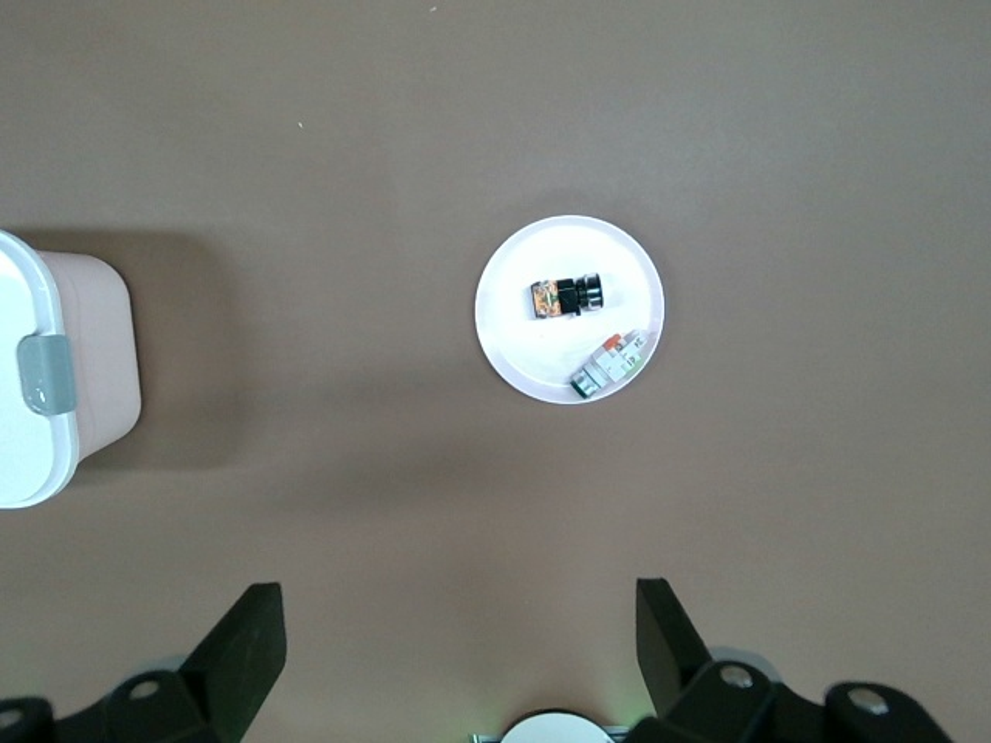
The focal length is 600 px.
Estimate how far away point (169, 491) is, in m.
0.67
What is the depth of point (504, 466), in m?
0.64
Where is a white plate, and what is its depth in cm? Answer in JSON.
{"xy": [534, 355], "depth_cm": 61.1}
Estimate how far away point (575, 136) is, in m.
0.57
